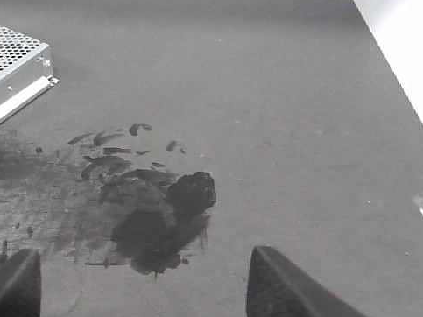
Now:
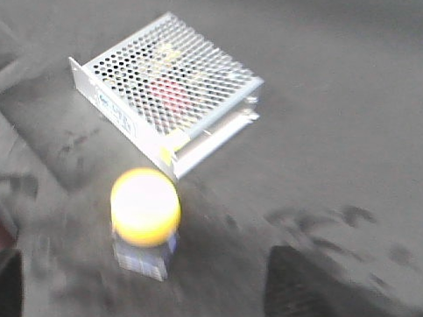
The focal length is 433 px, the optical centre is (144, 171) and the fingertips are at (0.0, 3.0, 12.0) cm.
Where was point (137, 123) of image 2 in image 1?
out of view
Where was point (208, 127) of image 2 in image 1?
[7, 80]
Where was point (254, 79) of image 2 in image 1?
[42, 44]
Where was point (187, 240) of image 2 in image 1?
[0, 168]
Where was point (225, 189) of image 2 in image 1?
[33, 130]
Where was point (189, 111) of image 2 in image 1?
out of view
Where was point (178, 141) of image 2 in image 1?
out of view
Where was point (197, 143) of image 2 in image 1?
[2, 96]
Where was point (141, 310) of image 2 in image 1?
out of view
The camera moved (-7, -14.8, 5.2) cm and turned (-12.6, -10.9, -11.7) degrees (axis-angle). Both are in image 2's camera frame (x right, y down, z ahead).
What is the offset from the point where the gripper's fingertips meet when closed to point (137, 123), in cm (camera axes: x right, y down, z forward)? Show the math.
Same point in image 1: out of view, so can't triangulate
Depth by eye: about 32.1 cm
Right of the camera = (x - centre x) * depth / focal length = (137 - 144) * 32.1 / 433 = -0.5 cm
Down from the camera = (y - centre y) * depth / focal length = (123 - 171) * 32.1 / 433 = -3.6 cm
From the fingertips = (right, down, depth) - fingertips = (-0.5, -3.6, 32.1) - (0.0, 3.0, 12.0) = (-0.5, -6.6, 20.1) cm
If I closed now, would that point be between the fingertips? no
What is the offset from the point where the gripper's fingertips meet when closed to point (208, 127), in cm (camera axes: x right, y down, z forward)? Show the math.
Same point in image 1: (7, 80)
Lens distortion: small
Without the rotation = (7, 80) rotated by (12.6, 10.9, 11.7) degrees = (118, -39)
Parallax in y = -39 - 127 = -166 px
Pixels from centre = -39 - 171 = -210 px
Depth = (focal length * move down - pixels from centre * move ahead) / parallax = (433 * (-14.8) - (-210) * 5.2) / (-166) = (-6408.4 - (-1092)) / (-166) = -5316.4 / (-166) = 32.0 cm
Right of the camera = (x - centre x) * depth / focal length = (208 - 144) * 32.0 / 433 = 4.7 cm
Down from the camera = (y - centre y) * depth / focal length = (127 - 171) * 32.0 / 433 = -3.3 cm
From the fingertips = (right, down, depth) - fingertips = (4.7, -3.3, 32.0) - (0.0, 3.0, 12.0) = (4.7, -6.3, 20.0) cm
If I closed now, would that point be between the fingertips? no
